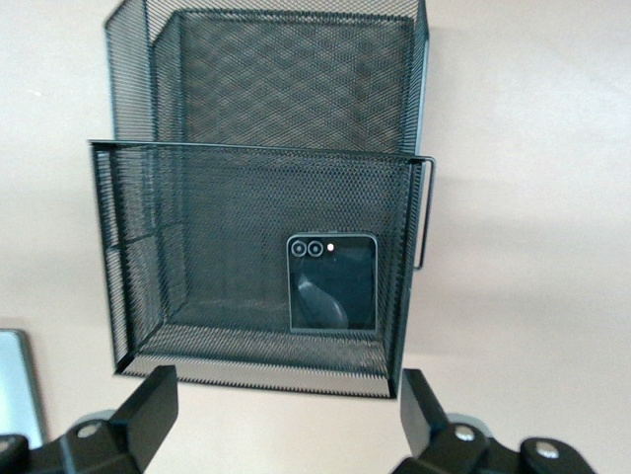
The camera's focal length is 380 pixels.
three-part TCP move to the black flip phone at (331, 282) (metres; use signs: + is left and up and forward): -0.023, +0.008, +0.143
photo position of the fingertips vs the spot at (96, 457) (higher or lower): higher
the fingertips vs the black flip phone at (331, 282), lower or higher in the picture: lower
